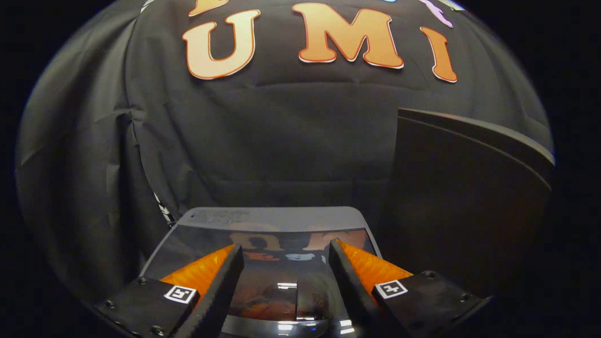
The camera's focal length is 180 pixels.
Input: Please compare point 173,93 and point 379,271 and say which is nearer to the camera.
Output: point 379,271
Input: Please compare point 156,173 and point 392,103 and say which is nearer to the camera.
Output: point 392,103
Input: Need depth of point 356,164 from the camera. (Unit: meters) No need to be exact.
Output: 0.46
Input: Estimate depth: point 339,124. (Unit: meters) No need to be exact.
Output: 0.43
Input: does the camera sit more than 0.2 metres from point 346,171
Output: yes
